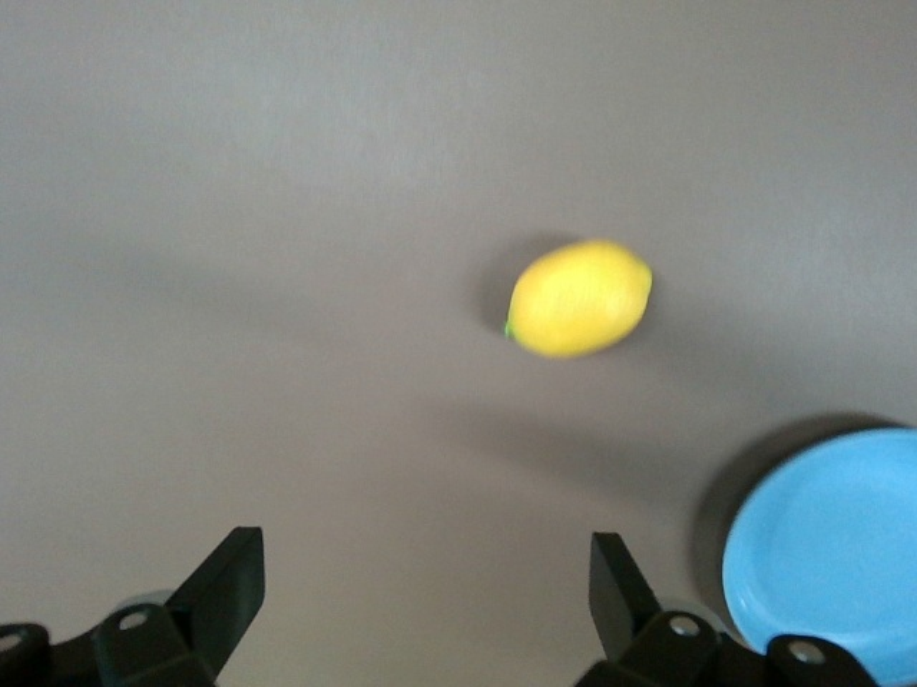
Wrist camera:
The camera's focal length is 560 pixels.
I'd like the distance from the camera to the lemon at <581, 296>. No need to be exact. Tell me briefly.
Roughly 12 inches.
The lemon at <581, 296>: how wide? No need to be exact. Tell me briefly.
Looks like 3 inches.
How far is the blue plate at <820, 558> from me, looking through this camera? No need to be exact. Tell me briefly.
Maybe 16 inches.
